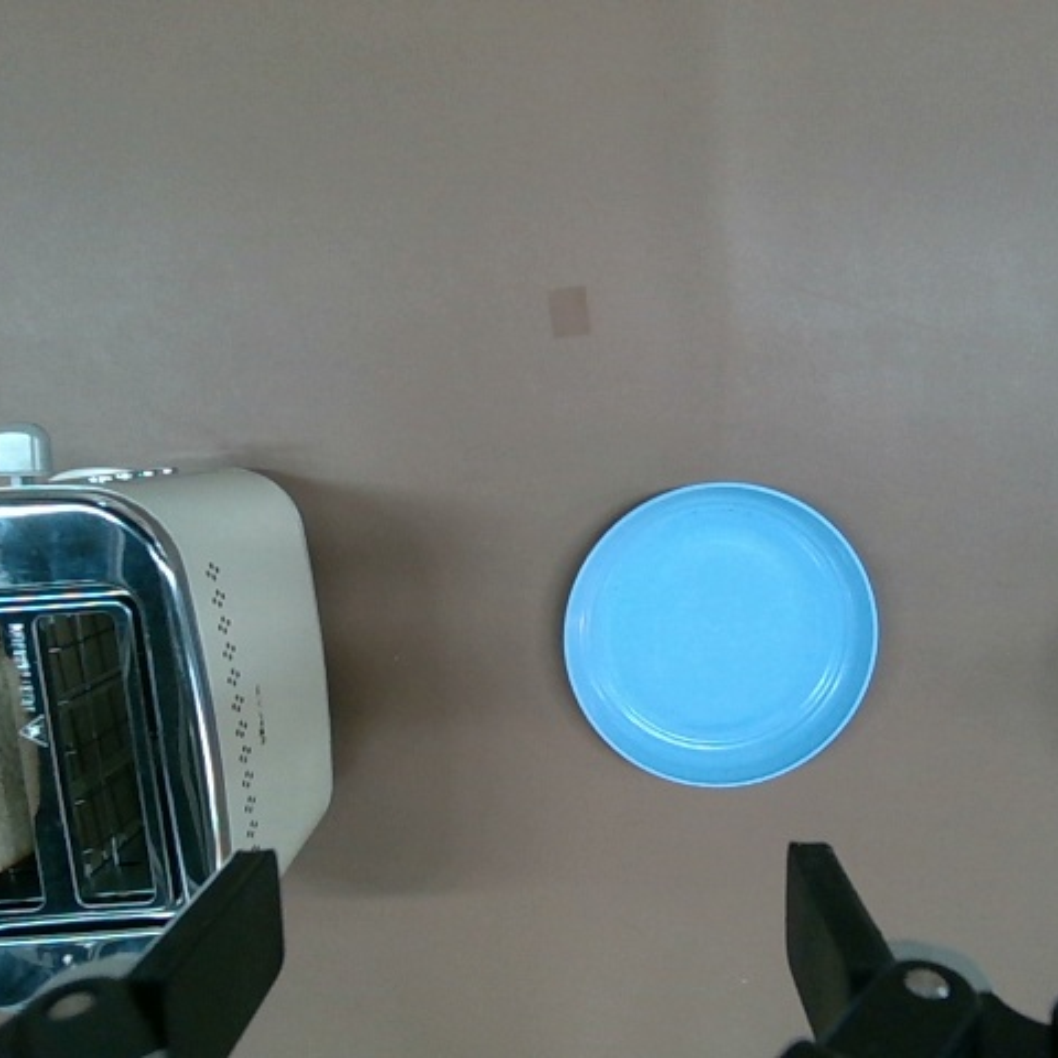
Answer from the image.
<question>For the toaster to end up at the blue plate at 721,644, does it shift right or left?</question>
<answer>Right.</answer>
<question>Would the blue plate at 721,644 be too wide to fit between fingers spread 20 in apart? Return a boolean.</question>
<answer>False</answer>
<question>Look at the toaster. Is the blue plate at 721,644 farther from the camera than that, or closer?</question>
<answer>Farther.</answer>
